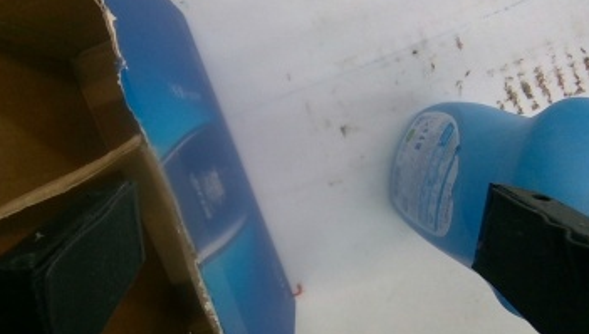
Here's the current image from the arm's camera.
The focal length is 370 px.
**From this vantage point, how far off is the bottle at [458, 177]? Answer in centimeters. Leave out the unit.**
17.1

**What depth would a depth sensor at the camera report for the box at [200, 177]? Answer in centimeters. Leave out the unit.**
16.6

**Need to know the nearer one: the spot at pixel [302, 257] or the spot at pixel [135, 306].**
spot at pixel [135, 306]

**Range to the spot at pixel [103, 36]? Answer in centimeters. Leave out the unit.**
25.9

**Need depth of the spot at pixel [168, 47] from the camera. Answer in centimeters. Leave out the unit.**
19.0

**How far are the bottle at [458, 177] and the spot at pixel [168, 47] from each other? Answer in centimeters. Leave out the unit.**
15.9

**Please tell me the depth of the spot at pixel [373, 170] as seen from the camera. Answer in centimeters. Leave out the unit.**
28.7

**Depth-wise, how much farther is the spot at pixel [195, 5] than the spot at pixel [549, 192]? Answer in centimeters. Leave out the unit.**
14.6

